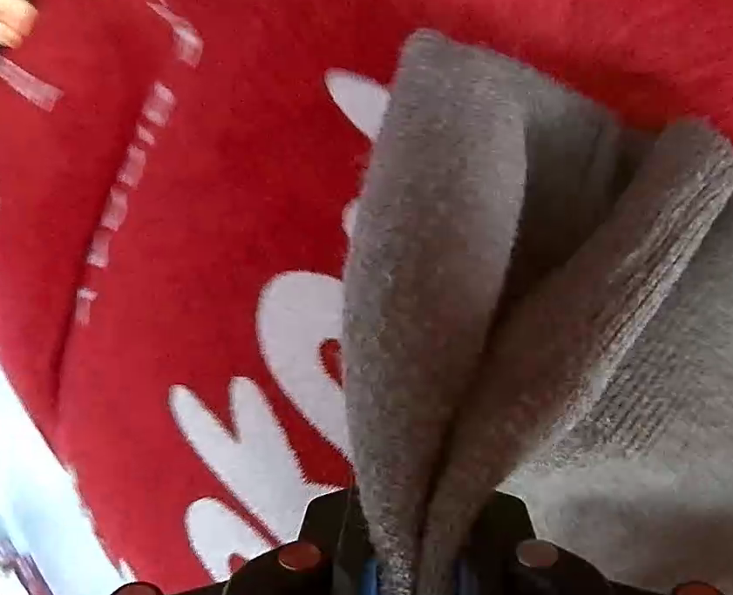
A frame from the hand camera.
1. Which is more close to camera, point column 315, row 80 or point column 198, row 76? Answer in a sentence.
Of point column 315, row 80 and point column 198, row 76, the lower depth value goes to point column 315, row 80.
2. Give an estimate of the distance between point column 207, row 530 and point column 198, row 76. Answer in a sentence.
Taking depth into account, point column 207, row 530 and point column 198, row 76 are 287 mm apart.
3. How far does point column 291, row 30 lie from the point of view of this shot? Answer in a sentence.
Point column 291, row 30 appears at a camera distance of 245 mm.
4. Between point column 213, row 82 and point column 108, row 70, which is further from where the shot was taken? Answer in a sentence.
Of the pair point column 108, row 70 and point column 213, row 82, the one farther out is point column 108, row 70.
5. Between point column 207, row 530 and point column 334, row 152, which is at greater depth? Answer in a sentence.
Checking point column 207, row 530 against point column 334, row 152, the farther from the camera turns out to be point column 207, row 530.
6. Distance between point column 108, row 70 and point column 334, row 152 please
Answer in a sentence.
The distance from point column 108, row 70 to point column 334, row 152 is 290 mm.
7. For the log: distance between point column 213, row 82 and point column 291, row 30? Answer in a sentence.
The actual distance between point column 213, row 82 and point column 291, row 30 is close to 89 mm.
